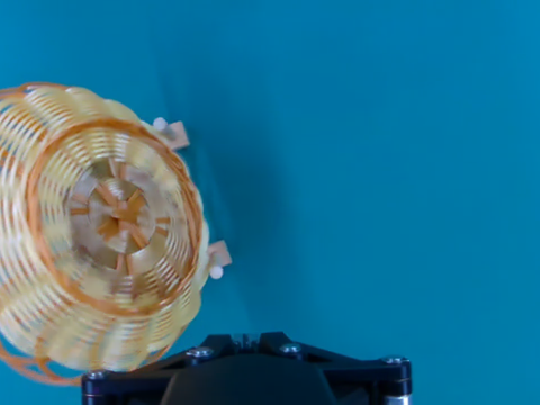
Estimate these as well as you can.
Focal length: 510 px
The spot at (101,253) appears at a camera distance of 31.3cm.
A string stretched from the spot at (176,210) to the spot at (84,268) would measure 8.8cm.
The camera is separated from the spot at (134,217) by 33.7cm.
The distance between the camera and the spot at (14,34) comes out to 43.3cm.
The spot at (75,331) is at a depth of 29.6cm.
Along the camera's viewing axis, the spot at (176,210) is 37.0cm out.
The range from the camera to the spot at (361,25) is 46.2cm.
